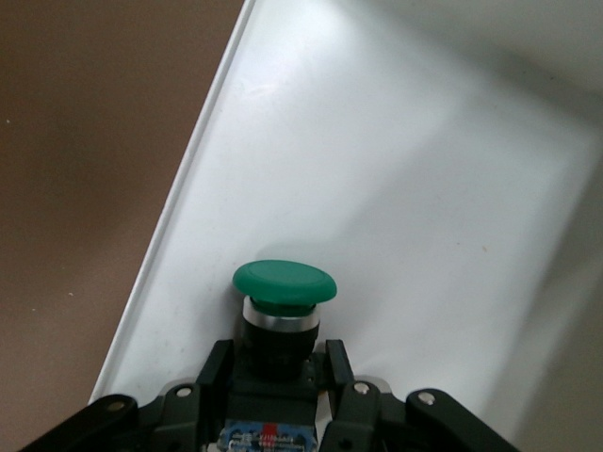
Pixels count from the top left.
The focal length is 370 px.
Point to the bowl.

I can't answer that: there isn't a bowl in the photo.

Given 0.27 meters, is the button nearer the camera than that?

Yes.

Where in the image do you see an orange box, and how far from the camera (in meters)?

I can't find the orange box in this picture.

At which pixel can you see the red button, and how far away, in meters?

The camera can't see the red button from here.

